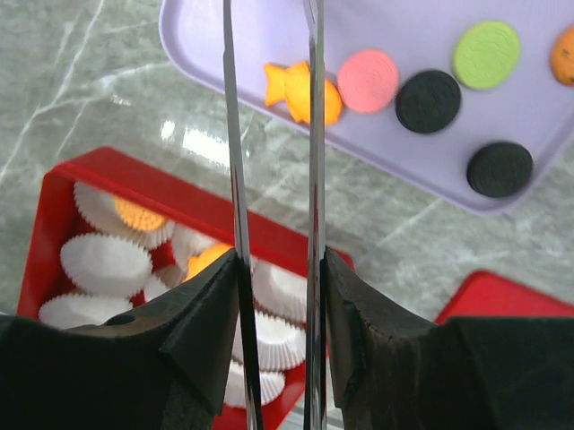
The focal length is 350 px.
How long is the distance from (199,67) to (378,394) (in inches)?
10.27

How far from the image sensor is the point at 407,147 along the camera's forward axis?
10.98 inches

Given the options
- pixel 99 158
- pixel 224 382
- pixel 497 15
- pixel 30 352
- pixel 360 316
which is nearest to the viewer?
pixel 30 352

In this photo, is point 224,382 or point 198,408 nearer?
point 198,408

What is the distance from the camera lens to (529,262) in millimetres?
319

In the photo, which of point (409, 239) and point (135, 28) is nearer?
point (135, 28)

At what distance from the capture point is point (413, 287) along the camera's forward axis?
33.4 cm

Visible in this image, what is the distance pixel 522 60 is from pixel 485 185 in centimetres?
9.3

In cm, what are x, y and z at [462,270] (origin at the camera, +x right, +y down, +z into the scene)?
(15.6, 5.3, 32.4)

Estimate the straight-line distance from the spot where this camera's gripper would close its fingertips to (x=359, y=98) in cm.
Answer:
16.0

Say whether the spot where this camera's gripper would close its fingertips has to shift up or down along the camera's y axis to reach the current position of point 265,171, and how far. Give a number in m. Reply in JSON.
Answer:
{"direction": "up", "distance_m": 0.053}

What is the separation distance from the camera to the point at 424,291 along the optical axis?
335 mm

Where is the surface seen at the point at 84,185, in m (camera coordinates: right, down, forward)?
(-0.169, -0.022, 0.284)

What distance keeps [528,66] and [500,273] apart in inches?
7.03

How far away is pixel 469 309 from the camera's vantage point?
1.103ft

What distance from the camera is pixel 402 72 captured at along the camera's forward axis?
0.257 m

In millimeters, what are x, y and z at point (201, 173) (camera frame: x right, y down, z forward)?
(-78, -34, 298)

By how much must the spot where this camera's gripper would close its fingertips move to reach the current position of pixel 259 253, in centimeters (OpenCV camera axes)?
(-2.0, 1.1, 11.1)

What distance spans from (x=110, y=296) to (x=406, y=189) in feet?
0.916

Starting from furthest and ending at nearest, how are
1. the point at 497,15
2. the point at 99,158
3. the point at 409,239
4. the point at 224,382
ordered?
the point at 409,239, the point at 99,158, the point at 497,15, the point at 224,382

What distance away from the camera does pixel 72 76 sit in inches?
10.69

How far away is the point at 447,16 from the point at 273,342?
0.321m

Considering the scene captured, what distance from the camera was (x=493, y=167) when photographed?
10.63 inches

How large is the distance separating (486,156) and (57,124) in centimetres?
34.3

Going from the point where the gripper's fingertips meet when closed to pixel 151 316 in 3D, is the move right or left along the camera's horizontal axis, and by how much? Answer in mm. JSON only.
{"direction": "left", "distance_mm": 26}

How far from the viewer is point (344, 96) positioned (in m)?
0.259

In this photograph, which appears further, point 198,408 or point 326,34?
point 326,34
